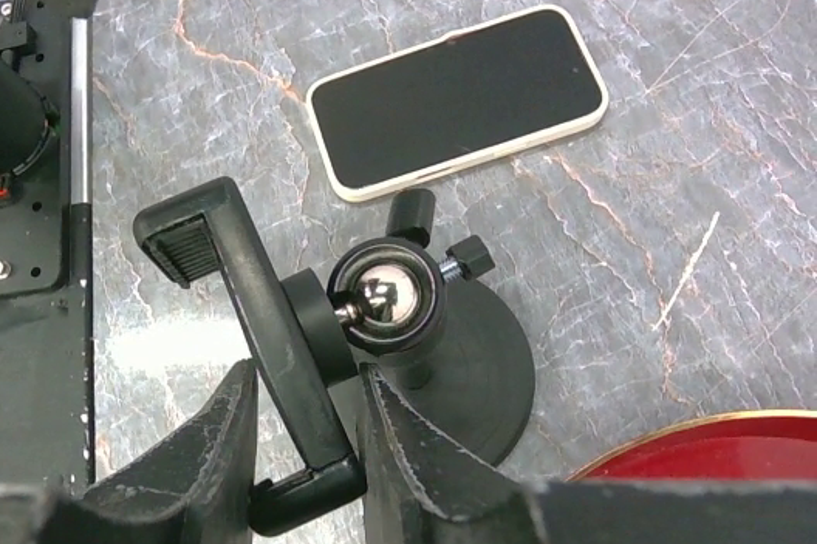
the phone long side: 15.1 cm
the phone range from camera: 32.1 cm
